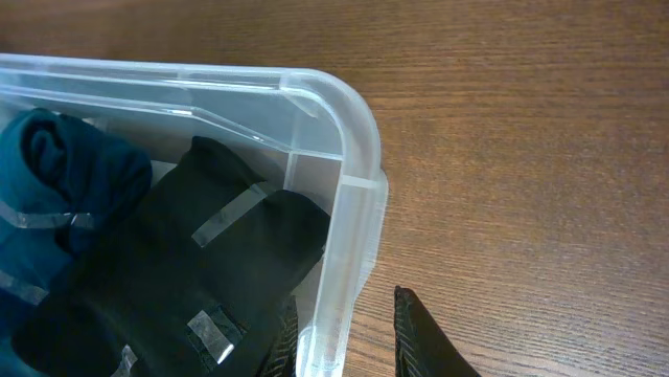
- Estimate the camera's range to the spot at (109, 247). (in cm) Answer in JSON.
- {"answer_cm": 21.6}
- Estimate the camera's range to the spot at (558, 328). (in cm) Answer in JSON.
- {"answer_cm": 20.0}
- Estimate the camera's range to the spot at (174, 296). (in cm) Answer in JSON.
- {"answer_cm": 20.4}
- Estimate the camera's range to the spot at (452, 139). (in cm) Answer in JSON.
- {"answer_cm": 22.4}
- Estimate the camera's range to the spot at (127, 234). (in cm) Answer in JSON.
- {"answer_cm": 21.7}
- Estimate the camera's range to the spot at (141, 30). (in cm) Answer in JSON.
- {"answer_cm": 32.0}
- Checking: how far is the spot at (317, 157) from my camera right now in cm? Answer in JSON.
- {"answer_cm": 24.6}
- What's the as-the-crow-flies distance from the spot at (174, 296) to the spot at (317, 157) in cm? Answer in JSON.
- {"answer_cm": 12.9}
